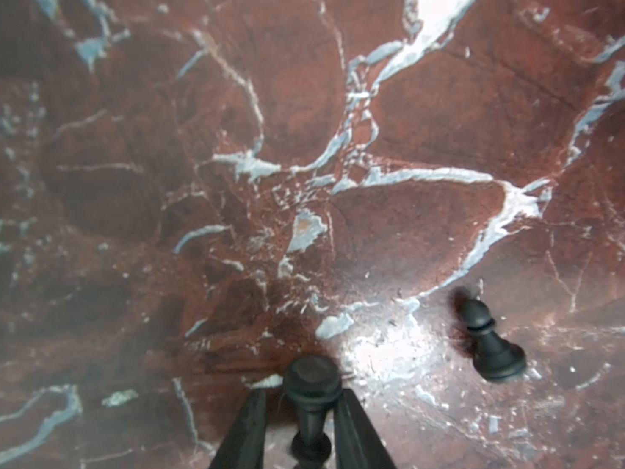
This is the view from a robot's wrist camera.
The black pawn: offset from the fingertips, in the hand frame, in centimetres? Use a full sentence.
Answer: To land the fingertips on the black pawn, translate the gripper 6.2 cm to the right, 1.8 cm up and 0.8 cm forward.
